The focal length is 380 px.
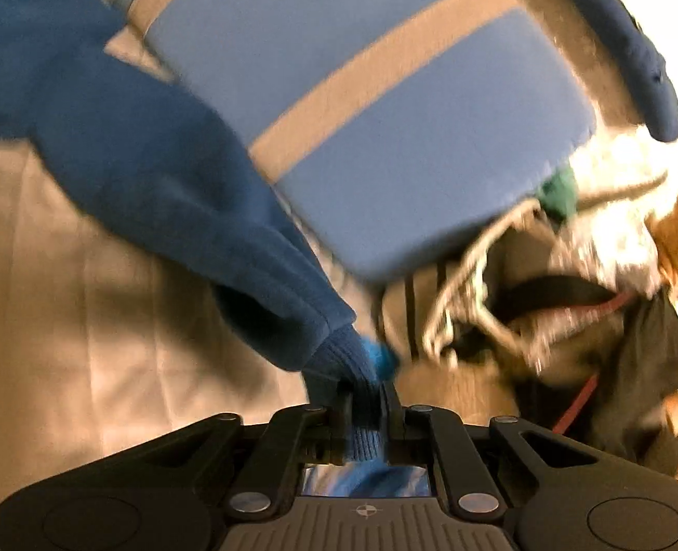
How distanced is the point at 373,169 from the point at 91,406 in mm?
292

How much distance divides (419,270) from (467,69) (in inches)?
8.05

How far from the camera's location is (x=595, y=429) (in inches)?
10.04

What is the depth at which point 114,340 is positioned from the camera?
17.3 cm

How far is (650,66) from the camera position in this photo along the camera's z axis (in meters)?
0.304

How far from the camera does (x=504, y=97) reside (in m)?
0.314

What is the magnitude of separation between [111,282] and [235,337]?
0.289 ft

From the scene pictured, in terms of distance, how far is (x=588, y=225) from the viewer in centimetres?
35.2

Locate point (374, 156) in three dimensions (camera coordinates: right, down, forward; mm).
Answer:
(31, -108, 339)

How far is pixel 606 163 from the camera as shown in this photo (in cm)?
44.3

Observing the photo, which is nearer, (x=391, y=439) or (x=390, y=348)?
(x=391, y=439)

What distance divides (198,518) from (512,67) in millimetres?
394

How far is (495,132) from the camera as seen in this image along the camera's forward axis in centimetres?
32.7

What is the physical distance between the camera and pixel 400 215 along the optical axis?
14.28 inches

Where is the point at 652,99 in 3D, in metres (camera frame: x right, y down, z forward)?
(0.389, -0.231, 0.332)

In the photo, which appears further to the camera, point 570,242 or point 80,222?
point 570,242

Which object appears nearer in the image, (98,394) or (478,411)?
(98,394)
